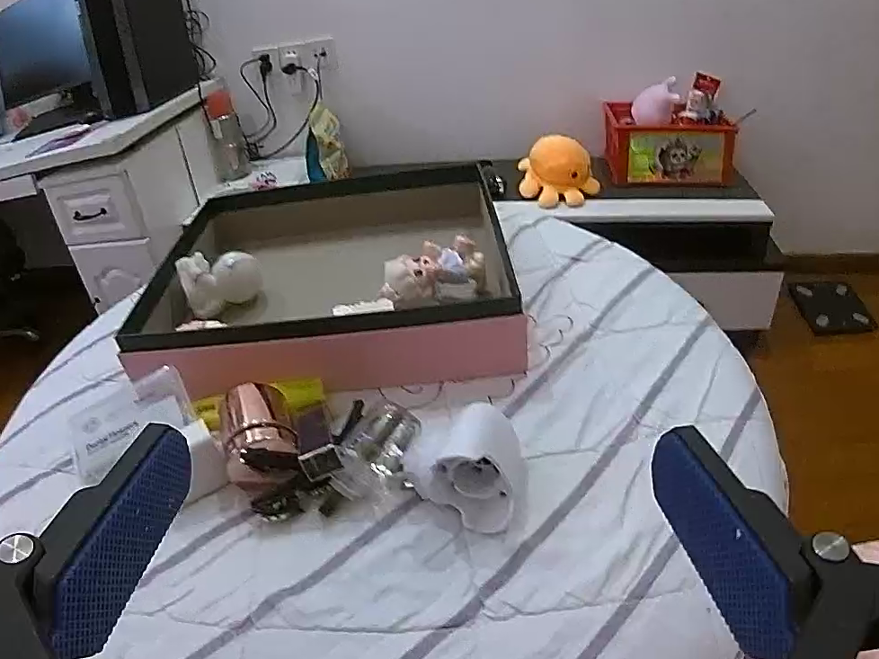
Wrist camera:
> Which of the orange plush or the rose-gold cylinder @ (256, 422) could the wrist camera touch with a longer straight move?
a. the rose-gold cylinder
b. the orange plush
b. the orange plush
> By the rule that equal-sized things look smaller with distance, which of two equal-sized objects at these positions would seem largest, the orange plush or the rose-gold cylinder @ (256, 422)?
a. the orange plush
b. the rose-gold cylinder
b. the rose-gold cylinder
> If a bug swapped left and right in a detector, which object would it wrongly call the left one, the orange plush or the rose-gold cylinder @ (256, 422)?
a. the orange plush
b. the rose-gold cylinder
a. the orange plush
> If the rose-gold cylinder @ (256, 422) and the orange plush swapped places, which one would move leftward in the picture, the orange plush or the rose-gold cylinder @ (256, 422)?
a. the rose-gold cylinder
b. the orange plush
b. the orange plush
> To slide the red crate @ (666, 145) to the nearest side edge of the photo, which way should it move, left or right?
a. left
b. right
b. right
